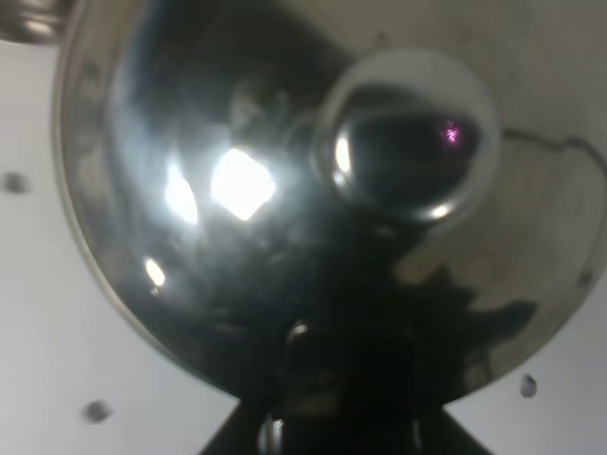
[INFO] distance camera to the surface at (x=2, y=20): 24 cm
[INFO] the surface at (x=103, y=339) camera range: 25 cm
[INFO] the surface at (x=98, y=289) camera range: 25 cm
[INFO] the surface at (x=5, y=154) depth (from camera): 24 cm
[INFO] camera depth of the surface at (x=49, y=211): 25 cm
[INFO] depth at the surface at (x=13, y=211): 24 cm
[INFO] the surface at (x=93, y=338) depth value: 25 cm
